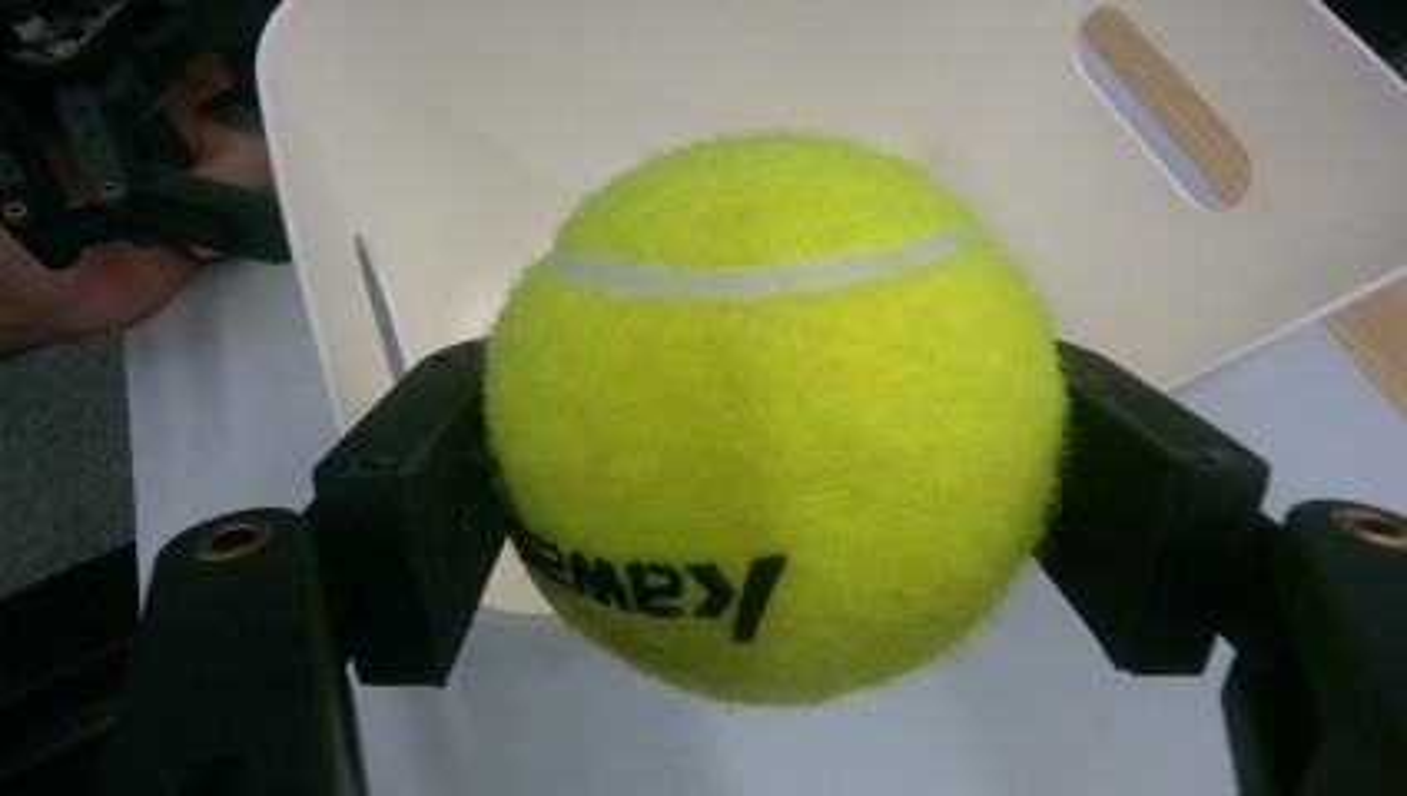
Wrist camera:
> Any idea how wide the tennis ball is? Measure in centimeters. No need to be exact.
6 cm
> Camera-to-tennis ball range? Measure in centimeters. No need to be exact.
6 cm
